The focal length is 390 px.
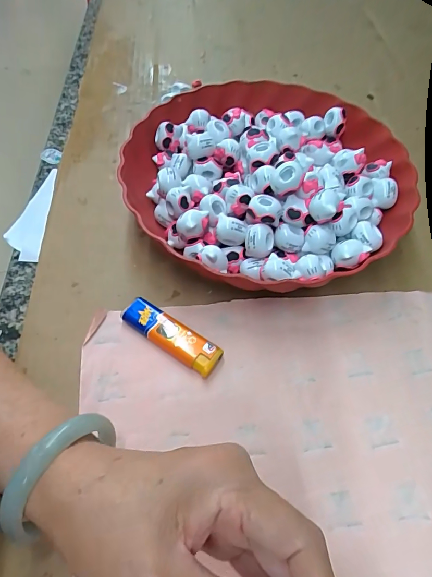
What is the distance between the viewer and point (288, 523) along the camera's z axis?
147 mm

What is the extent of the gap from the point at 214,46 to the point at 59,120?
25.2cm

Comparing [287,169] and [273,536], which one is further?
[287,169]

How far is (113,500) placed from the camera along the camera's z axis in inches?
6.09

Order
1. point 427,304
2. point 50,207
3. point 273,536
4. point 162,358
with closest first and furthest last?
point 273,536, point 162,358, point 427,304, point 50,207

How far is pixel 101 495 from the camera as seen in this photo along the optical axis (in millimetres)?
157

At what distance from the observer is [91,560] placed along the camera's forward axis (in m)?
0.14

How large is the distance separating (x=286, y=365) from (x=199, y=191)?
157 mm

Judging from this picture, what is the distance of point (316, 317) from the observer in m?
0.30

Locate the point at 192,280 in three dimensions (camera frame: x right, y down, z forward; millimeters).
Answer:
(-19, -6, 315)

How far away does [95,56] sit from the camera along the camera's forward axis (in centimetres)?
51.6

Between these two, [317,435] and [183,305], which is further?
[183,305]

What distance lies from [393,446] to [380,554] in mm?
62

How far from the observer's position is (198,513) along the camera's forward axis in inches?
5.81

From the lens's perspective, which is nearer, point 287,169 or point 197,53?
point 287,169

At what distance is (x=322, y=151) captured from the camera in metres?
0.34

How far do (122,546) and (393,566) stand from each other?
6.35 inches

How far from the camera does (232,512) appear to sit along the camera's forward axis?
0.15 meters

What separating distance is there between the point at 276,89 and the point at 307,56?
122mm

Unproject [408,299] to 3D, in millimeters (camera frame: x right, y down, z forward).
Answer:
(155, 9, 313)

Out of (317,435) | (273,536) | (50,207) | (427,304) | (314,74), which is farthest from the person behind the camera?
(314,74)

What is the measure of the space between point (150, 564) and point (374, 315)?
0.774ft

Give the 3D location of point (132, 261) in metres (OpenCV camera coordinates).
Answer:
(-0.071, -0.023, 0.329)
